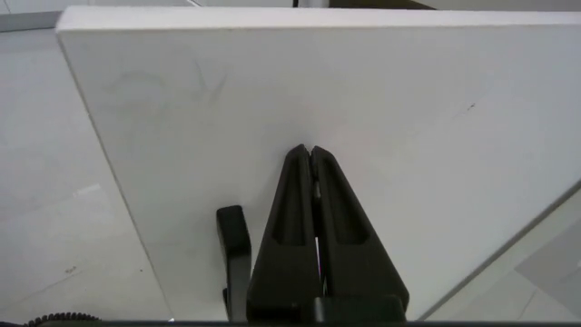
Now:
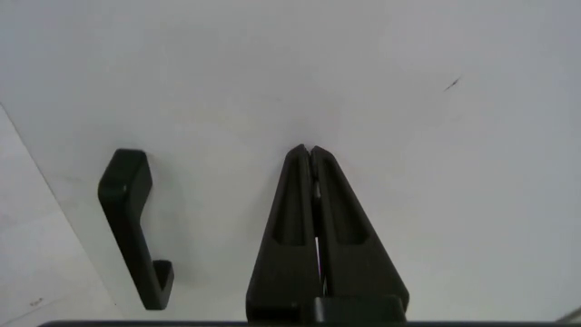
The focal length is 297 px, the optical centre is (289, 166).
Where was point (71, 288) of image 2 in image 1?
[99, 257]
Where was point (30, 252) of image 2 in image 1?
[59, 227]
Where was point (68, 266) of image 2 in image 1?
[94, 239]
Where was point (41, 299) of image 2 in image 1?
[75, 266]
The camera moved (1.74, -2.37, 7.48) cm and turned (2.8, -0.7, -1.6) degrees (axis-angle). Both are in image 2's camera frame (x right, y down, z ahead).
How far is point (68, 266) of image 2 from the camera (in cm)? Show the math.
In image 1: (94, 239)
Lens distortion: small
Corrected for the turn = (94, 239) rotated by (-2.8, 0.7, 1.6) degrees = (95, 248)
Parallax in x = 95 - 68 = 27 px
Pixels from centre = 95 - 289 = -194 px
Depth = (focal length * move right - pixels from centre * move ahead) / parallax = (297 * 1.74 - (-194) * 7.48) / 27 = (516.78 - (-1451.12)) / 27 = 1967.9 / 27 = 72.9 cm
